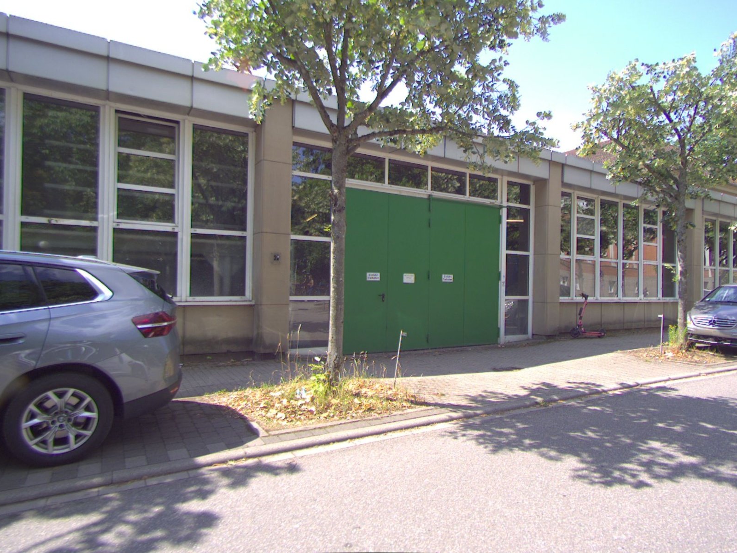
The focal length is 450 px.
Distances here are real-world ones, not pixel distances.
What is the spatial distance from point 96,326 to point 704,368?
947 cm

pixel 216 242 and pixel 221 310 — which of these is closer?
pixel 221 310

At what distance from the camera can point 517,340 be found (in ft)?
37.6

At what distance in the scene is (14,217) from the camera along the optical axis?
6.74m

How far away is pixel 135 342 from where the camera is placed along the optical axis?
3959 mm

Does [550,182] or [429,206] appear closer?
[429,206]

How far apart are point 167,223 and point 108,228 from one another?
881 millimetres

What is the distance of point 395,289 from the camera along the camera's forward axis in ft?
33.2

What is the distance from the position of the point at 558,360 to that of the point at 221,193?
7.15m

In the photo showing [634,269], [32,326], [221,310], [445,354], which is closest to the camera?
[32,326]

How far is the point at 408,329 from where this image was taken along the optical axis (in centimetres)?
1029

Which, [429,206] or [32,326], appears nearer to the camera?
[32,326]

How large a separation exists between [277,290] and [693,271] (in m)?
15.2

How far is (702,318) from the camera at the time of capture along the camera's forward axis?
33.8 ft

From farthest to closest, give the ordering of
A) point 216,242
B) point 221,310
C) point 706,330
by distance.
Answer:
point 706,330 → point 216,242 → point 221,310

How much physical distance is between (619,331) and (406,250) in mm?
7703

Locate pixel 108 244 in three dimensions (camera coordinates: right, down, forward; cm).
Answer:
(-417, -50, 734)

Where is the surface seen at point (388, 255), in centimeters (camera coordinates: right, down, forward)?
(45, -45, 1006)

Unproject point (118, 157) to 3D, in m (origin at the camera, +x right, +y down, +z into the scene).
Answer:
(-4.23, -1.93, 7.76)

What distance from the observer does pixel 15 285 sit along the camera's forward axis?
12.1 ft

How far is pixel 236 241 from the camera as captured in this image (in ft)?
28.7

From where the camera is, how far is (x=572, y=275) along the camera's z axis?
13512 millimetres

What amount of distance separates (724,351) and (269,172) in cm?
1034
